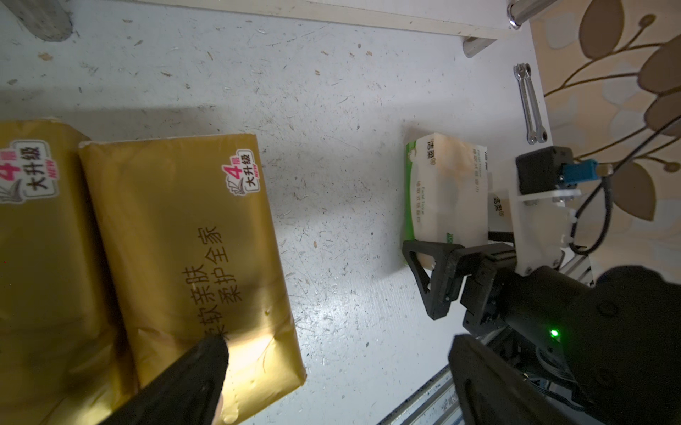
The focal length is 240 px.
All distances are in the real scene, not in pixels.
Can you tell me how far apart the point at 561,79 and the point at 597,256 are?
359 mm

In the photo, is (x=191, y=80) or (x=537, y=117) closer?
(x=191, y=80)

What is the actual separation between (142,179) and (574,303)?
0.854ft

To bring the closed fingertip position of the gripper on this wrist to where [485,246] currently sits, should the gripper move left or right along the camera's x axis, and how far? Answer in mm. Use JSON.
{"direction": "right", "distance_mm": 126}

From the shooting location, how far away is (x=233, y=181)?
0.134m

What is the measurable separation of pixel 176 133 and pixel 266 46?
11.3 cm

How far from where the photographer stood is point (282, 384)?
14.1 cm

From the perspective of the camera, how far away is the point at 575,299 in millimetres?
152

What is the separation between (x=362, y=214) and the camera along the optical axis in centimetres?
26.0

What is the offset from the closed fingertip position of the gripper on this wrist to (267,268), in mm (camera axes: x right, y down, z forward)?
(-43, -19, 45)

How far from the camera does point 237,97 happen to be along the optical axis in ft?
0.683

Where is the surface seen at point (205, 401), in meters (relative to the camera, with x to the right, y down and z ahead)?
(-0.047, 0.062, 0.083)

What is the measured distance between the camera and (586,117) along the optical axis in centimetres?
47.5

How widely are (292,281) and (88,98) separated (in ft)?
0.641

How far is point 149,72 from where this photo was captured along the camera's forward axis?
18.1cm

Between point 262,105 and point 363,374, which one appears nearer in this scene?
point 262,105

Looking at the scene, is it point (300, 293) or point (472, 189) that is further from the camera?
point (472, 189)

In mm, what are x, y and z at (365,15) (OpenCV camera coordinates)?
(22, -156, 201)

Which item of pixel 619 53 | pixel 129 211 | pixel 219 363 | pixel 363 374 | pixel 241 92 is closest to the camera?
pixel 219 363

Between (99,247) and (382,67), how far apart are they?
0.298 m

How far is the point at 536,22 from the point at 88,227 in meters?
0.770

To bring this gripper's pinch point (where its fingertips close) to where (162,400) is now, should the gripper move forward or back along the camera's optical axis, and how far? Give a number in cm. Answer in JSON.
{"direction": "back", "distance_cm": 3.1}

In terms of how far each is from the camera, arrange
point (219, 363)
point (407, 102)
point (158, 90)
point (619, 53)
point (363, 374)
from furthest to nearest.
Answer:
point (619, 53) → point (407, 102) → point (363, 374) → point (158, 90) → point (219, 363)

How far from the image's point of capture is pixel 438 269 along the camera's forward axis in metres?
0.206

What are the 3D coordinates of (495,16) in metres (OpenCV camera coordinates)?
(0.188, -0.221, 0.285)

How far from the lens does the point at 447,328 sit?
306mm

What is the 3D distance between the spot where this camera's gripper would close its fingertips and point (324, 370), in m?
0.163
